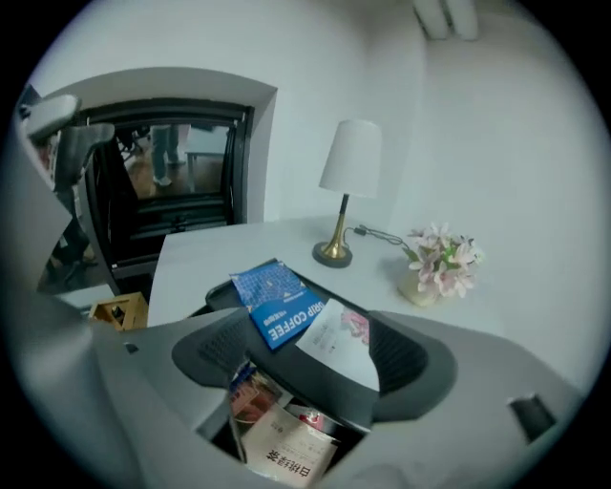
What's the range from the camera to pixel <174, 212>? Answer: 96.4cm
What's the range from the camera to pixel <343, 307>? Answer: 18.2cm
What's the range from the camera to pixel <297, 144>? Answer: 60.5cm
